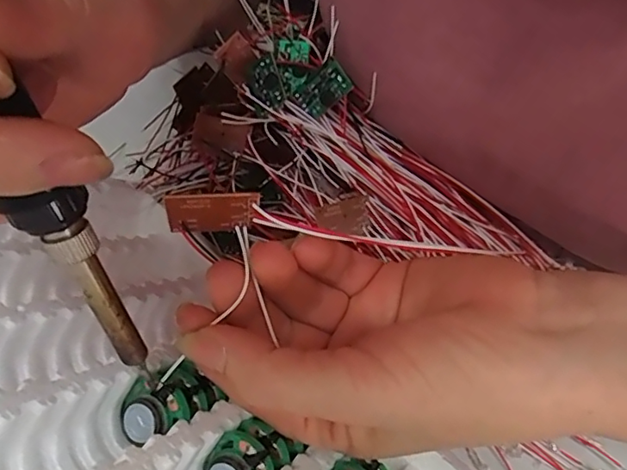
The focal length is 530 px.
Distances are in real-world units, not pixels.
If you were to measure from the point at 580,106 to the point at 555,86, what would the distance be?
0.039ft

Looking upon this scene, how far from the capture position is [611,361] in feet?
0.509

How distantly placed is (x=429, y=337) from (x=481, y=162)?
0.373 ft

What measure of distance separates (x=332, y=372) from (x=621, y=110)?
0.458 ft

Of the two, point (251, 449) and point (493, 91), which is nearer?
point (251, 449)

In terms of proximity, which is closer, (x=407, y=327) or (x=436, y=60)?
(x=407, y=327)

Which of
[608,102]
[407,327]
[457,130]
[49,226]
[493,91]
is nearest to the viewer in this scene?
[49,226]

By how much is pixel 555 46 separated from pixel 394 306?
114mm

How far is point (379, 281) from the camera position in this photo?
0.693ft

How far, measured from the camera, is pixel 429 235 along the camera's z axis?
26.1 centimetres

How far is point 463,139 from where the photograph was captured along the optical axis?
240mm

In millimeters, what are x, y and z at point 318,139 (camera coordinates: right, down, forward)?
(3, -49, 273)

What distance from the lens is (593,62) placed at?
18.6 cm

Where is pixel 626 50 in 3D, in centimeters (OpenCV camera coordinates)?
(10.7, -6.3, 17.7)

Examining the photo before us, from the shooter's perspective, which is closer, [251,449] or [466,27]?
[251,449]

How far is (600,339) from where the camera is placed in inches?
6.20

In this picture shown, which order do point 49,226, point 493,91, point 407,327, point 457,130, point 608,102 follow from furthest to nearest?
point 457,130 → point 493,91 → point 608,102 → point 407,327 → point 49,226

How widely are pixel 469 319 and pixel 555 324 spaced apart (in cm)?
2.6

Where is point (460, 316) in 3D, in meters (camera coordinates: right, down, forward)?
(0.046, 0.026, 0.165)

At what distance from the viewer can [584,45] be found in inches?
7.28

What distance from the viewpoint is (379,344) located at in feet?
0.524

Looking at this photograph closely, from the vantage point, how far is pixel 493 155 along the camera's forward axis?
9.25 inches

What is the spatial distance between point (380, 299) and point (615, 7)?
0.130 m
